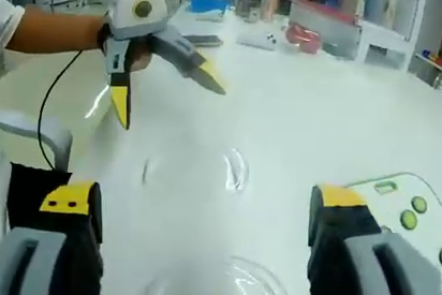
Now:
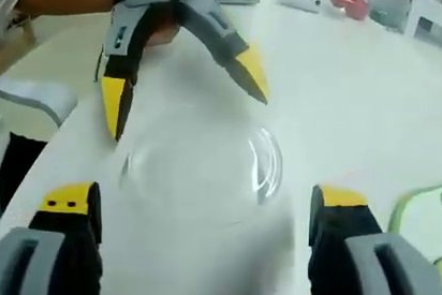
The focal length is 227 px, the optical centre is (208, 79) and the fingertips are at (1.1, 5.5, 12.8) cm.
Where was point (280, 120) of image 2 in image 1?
[243, 137]
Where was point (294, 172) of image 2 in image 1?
[255, 177]
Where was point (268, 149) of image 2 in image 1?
[237, 160]
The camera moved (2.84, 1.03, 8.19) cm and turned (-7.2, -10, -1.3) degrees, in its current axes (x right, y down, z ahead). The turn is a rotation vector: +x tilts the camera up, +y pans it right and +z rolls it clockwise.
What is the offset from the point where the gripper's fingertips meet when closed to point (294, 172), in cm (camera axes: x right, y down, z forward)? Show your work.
Match in image 1: (255, 177)
Lens distortion: noticeable, but triangulation still works here
Without the rotation = (255, 177) rotated by (7.2, 10, 1.3) degrees = (293, 150)
Parallax in y = 150 - 172 = -22 px
Pixels from centre = 150 - 79 = 71 px
Depth = (focal length * move down - pixels from centre * move ahead) / parallax = (227 * 1.03 - 71 * 8.19) / (-22) = (233.81 - 581.49) / (-22) = -347.68 / (-22) = 15.8 cm
Right of the camera ~ 6.8 cm
Down from the camera ~ 7.3 cm
Offset = (right, down, depth) - fingertips = (6.8, 7.3, 15.8) - (1.1, 5.5, 12.8) = (5.7, 1.8, 3.0) cm
Is that point where the fingertips would close? no
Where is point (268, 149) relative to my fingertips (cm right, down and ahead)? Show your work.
Match in image 1: (237, 160)
Lens distortion: too large to triangulate
Estimated depth ~ 16.8 cm
Right of the camera ~ 4.8 cm
Down from the camera ~ 5.6 cm
Offset = (right, down, depth) - fingertips = (4.8, 5.6, 16.8) - (1.1, 5.5, 12.8) = (3.7, 0.1, 4.0) cm
Is that point where the fingertips would close? no
